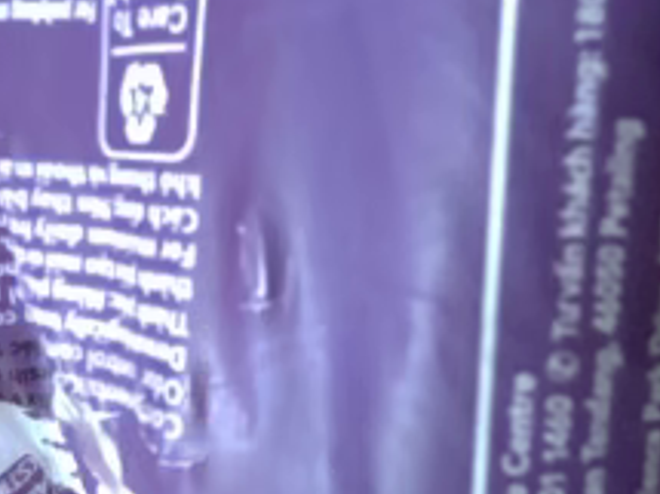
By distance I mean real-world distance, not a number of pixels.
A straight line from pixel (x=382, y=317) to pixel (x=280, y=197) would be 0.01 m long.
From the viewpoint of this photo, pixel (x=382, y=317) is 0.06 m away.
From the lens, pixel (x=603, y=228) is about 0.05 m away.
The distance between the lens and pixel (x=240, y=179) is 0.07 m.
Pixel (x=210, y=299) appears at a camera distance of 0.07 m.
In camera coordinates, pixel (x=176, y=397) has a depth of 0.07 m.
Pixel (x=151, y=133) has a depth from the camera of 0.08 m.
